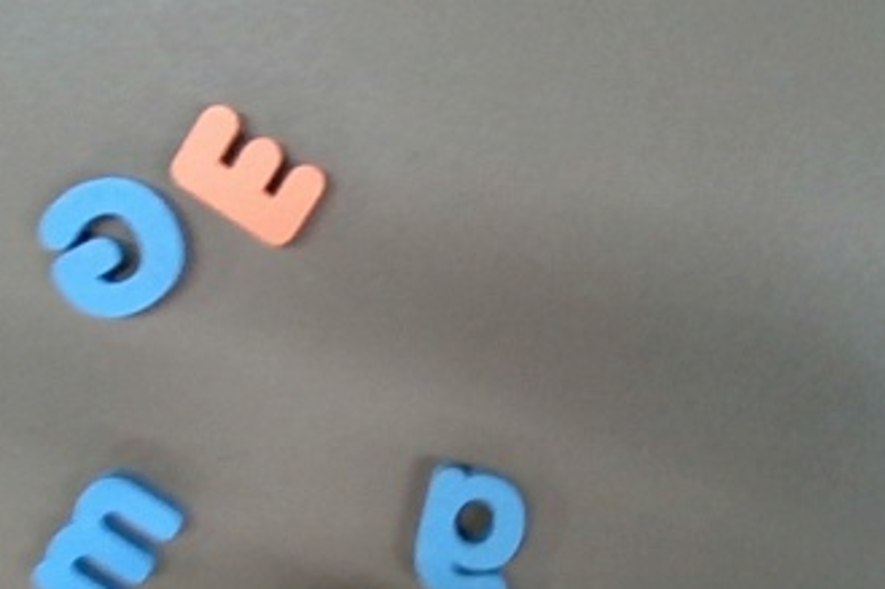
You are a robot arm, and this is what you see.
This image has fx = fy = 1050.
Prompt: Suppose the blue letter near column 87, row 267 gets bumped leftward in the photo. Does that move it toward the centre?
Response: no

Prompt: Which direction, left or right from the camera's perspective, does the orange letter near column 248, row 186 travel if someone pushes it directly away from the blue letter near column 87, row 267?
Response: right

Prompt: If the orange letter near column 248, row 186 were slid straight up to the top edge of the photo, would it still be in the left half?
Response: yes

